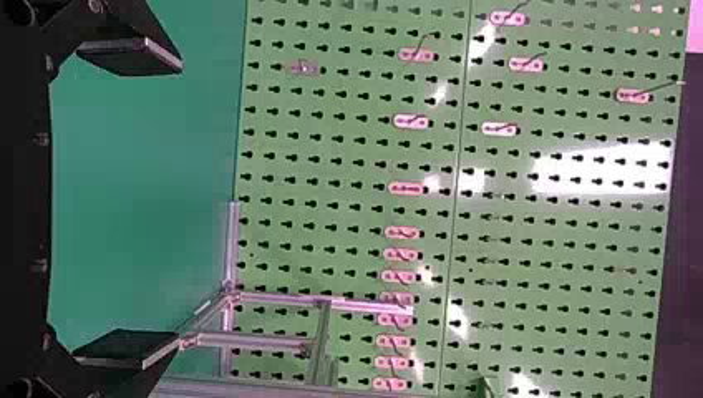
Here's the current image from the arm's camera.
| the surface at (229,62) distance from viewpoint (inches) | 28.5 |
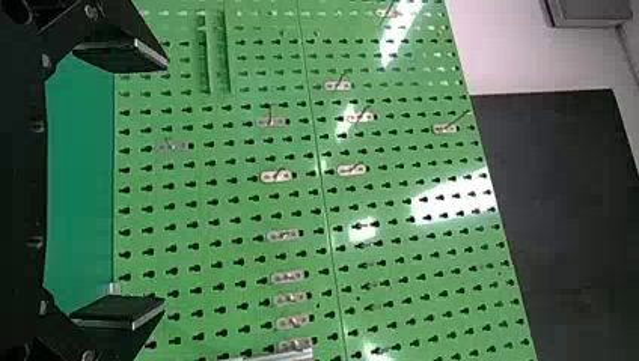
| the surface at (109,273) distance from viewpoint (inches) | 27.9 |
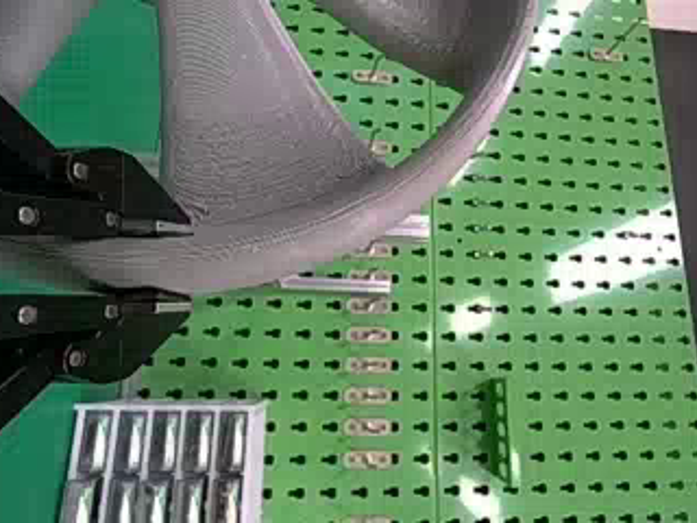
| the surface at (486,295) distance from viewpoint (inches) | 32.9 |
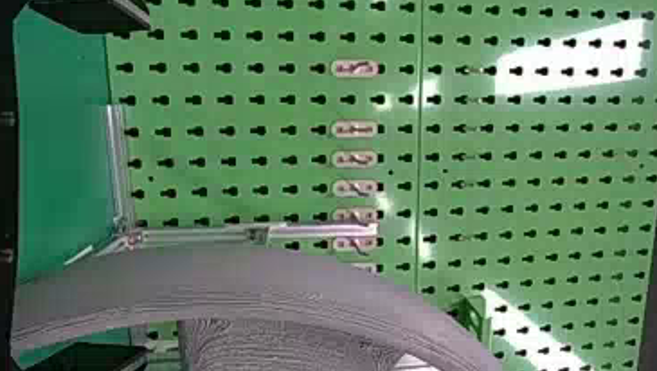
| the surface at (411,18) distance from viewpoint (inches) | 25.3 |
